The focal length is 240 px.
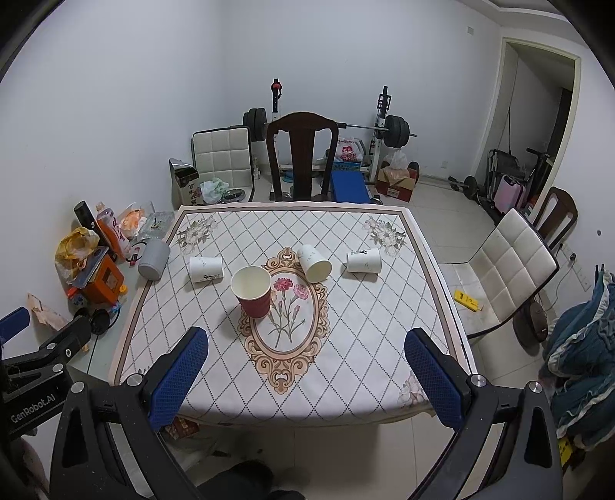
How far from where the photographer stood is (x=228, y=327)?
540mm

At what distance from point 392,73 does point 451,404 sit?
8.656 ft

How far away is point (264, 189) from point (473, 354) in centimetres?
235.0

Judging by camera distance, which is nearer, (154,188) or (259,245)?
(259,245)

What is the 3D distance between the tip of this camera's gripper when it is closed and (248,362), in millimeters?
419

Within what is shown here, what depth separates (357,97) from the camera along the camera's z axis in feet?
6.310

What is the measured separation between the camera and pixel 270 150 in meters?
1.302

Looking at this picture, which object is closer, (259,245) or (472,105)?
(259,245)

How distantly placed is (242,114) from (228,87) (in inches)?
13.69

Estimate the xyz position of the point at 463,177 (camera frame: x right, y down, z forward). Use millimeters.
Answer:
(2181, -1155, 2575)

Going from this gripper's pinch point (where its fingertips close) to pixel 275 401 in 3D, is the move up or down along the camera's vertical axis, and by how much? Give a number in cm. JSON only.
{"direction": "down", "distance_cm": 25.2}

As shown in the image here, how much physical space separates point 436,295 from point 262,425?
0.576 metres

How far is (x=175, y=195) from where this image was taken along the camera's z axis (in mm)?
1259

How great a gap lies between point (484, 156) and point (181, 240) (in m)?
3.416

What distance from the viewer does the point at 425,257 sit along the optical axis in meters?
0.712

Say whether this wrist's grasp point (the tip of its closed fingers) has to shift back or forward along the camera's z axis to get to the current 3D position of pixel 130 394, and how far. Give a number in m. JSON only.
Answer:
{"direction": "back", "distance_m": 0.070}

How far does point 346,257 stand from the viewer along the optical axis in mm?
665

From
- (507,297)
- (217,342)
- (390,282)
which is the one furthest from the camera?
(507,297)

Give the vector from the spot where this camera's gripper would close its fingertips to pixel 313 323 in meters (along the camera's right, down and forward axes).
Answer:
(0.019, 0.113, 0.427)

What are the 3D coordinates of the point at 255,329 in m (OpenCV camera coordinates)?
(-0.119, 0.161, 0.539)

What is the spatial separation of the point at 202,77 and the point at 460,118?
8.867ft

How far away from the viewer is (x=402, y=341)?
0.519 meters

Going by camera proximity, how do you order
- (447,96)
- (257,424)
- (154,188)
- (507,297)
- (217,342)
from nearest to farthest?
(257,424), (217,342), (507,297), (154,188), (447,96)

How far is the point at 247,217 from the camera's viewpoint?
0.825 m

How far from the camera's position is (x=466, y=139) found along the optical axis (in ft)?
7.044

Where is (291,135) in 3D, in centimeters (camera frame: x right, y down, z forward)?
(-8.1, -74.6, 126.9)

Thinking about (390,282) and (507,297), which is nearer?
(390,282)
